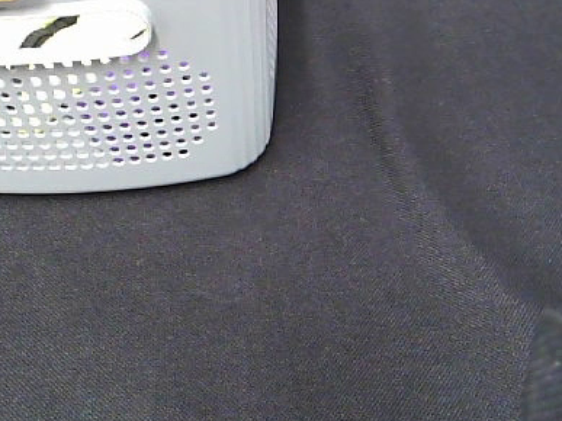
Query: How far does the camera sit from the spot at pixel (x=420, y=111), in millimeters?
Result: Roughly 458 mm from the viewpoint.
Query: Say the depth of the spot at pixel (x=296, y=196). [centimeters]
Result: Roughly 42.1 cm.
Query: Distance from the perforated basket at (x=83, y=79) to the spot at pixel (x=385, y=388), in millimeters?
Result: Close to 210 mm.
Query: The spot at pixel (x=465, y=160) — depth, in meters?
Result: About 0.432 m from the camera.
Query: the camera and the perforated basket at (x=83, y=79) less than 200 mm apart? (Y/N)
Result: N
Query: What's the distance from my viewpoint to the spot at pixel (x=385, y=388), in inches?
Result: 13.8 in.
